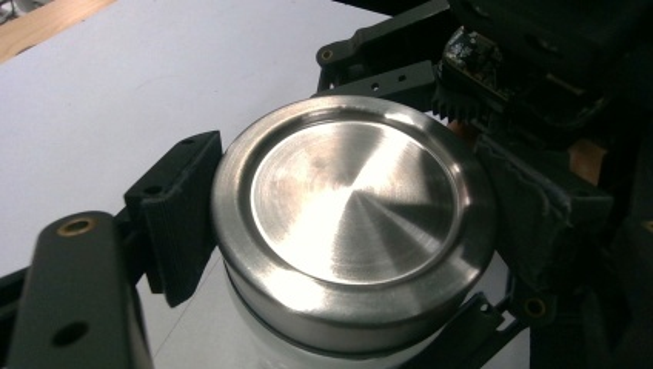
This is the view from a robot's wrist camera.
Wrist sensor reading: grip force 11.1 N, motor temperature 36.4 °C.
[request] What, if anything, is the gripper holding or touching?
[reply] The gripper is touching a round container with a silver metal lid on both sides.
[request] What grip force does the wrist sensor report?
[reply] The wrist sensor reports a grip force of 11.1 N.
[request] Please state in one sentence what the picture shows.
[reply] The picture shows a container with a shiny metal lid between the dark fingers of a robotic gripper, above a white surface.
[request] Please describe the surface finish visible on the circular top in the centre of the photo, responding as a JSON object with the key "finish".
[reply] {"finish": "brushed, with fine concentric lines"}
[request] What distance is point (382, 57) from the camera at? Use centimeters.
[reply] 13.5 cm
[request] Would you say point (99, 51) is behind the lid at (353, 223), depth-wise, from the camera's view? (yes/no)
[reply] Yes
